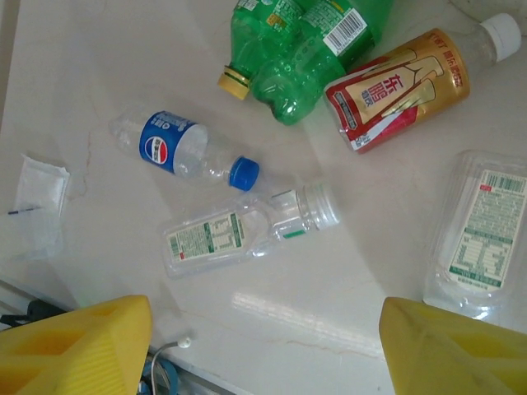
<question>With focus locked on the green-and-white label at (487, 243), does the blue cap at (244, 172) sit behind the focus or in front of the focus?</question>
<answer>behind the focus</answer>
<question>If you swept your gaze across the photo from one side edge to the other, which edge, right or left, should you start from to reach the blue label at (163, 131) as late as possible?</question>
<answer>right</answer>
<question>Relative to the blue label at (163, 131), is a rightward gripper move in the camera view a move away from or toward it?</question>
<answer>away from</answer>
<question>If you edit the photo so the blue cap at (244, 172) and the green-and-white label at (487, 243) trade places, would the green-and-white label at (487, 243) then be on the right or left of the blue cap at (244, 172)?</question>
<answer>left</answer>
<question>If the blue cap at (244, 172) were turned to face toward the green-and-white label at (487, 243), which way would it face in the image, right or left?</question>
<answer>right</answer>
